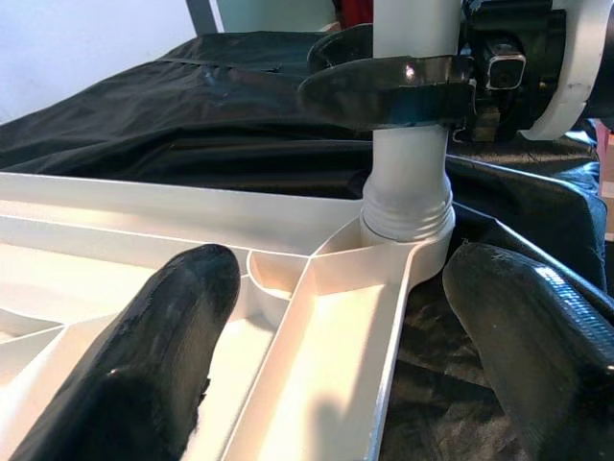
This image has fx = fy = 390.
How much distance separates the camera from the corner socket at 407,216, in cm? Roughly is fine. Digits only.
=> 21
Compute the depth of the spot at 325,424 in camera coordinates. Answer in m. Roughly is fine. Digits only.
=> 0.17
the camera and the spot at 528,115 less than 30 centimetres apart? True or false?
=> true
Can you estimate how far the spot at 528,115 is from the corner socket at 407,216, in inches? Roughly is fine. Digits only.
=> 3
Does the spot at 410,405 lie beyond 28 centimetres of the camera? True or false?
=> false
